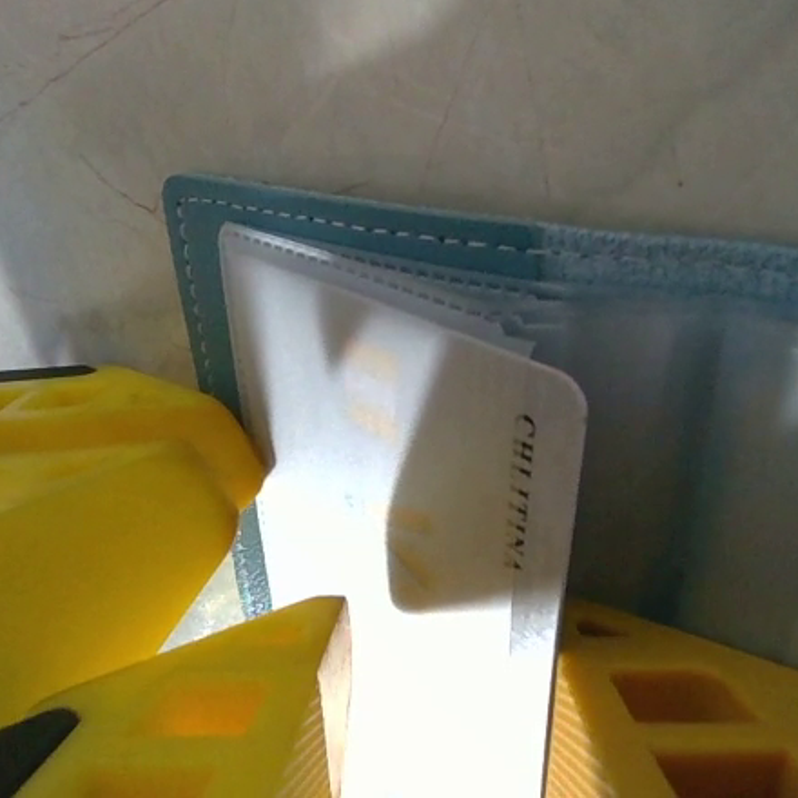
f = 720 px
Query: In the gripper's frame, what's the up/down move from the current aim to the card holder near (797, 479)?
[A] down 3.5 cm
[B] up 3.5 cm
Result: B
Query: how far is the card holder off the gripper centerline, left or right?
[A] right 3.2 cm
[B] left 3.2 cm
Result: A
